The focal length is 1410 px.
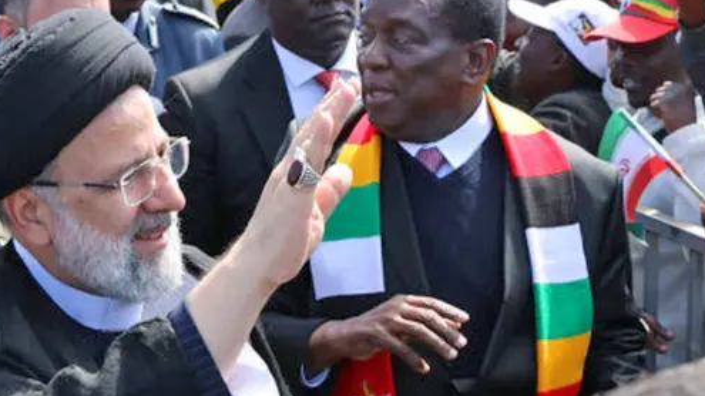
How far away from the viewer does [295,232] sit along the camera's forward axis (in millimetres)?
2343

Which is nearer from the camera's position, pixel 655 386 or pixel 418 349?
pixel 655 386

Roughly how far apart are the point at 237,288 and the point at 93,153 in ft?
1.78

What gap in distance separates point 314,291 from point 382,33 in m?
0.72

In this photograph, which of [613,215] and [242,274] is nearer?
[242,274]

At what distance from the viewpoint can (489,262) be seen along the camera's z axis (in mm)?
3700

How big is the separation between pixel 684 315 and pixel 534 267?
123cm

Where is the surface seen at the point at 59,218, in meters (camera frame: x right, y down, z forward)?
(-0.57, 0.04, 2.74)

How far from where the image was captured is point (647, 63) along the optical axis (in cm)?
543

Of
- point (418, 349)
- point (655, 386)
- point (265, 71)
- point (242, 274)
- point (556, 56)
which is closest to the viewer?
point (655, 386)

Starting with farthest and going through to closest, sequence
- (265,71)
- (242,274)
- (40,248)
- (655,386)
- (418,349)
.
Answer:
1. (265,71)
2. (418,349)
3. (40,248)
4. (242,274)
5. (655,386)

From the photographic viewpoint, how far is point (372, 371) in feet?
12.1

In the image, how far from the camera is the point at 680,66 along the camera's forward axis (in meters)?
5.44

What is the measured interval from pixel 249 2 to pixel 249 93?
2224 mm

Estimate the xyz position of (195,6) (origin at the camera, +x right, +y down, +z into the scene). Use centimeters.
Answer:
(-87, -106, 775)

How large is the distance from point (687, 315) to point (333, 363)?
150 cm

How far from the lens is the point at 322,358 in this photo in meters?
3.59

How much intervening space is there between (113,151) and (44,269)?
278mm

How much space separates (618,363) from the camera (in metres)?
3.80

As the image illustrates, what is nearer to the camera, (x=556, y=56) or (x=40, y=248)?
(x=40, y=248)

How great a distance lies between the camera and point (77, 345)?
106 inches

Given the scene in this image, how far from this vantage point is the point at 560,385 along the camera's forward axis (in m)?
3.65

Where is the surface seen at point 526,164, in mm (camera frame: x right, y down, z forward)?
(460, -89, 3741)
